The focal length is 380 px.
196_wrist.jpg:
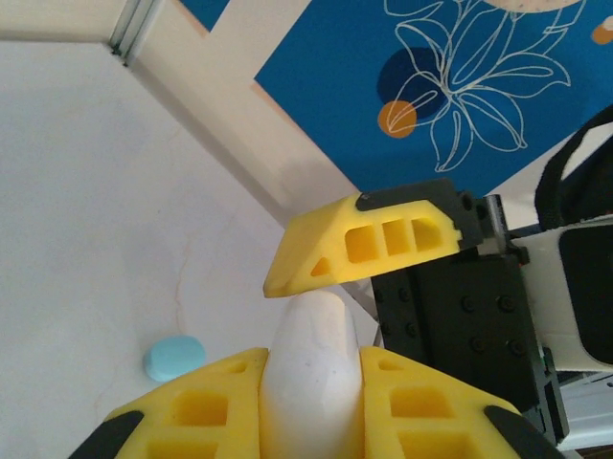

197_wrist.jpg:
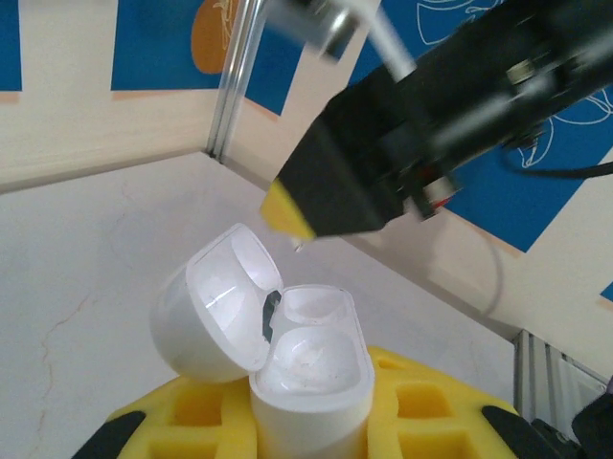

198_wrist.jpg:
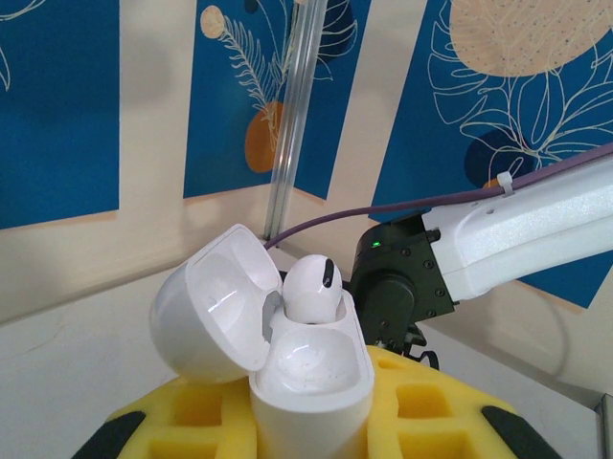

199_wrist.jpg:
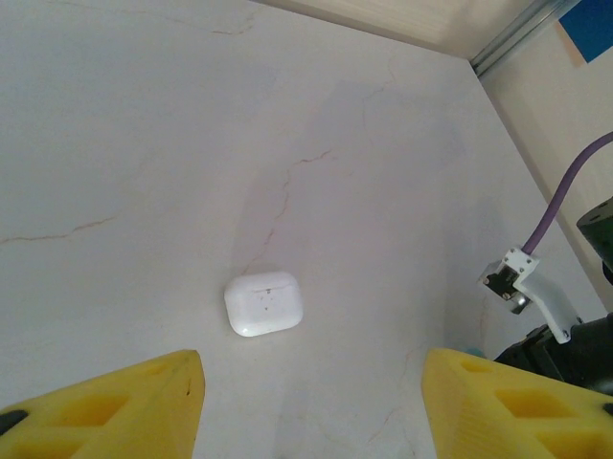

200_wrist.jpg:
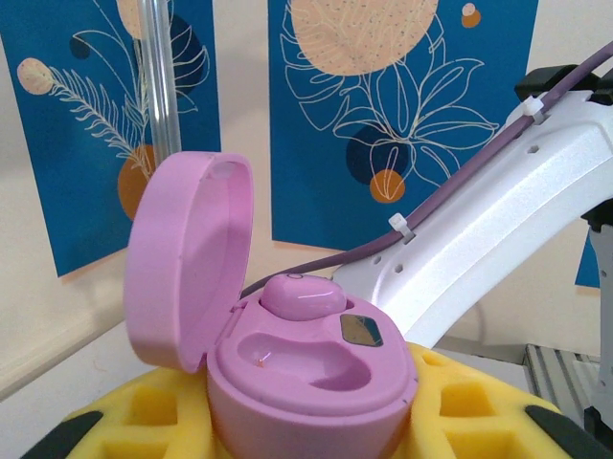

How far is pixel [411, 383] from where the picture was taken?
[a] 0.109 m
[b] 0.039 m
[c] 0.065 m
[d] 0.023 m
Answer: [c] 0.065 m
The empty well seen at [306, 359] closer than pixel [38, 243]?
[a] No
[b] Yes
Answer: [b] Yes
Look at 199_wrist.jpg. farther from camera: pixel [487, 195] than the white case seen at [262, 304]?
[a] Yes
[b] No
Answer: [a] Yes
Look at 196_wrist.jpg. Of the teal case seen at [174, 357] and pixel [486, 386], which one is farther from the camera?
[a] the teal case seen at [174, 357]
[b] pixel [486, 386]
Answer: [a] the teal case seen at [174, 357]
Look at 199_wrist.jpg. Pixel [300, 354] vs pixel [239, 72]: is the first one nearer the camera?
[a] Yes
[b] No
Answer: [a] Yes
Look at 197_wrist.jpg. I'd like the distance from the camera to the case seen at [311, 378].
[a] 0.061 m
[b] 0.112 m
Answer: [a] 0.061 m
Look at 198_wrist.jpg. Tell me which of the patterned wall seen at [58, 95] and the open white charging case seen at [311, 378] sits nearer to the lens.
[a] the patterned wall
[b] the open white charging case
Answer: [b] the open white charging case
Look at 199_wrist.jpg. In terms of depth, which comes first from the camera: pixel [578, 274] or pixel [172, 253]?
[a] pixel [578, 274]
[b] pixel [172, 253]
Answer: [b] pixel [172, 253]
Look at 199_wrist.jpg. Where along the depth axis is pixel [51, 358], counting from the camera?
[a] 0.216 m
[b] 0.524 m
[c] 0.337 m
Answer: [a] 0.216 m
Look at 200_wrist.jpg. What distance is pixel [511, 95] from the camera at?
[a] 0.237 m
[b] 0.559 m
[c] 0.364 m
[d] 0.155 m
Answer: [b] 0.559 m
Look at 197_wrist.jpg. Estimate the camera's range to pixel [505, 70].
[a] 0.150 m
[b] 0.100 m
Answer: [a] 0.150 m
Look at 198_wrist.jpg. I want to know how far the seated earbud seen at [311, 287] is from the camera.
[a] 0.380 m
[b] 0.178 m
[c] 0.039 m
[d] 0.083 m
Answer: [d] 0.083 m
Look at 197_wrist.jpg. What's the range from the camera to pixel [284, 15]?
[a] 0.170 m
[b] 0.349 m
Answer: [a] 0.170 m
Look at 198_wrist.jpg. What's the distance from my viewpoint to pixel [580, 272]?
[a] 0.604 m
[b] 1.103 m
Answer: [a] 0.604 m
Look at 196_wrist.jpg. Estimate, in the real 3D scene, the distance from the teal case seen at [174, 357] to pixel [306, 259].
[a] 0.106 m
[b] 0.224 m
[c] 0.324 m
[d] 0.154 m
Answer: [c] 0.324 m
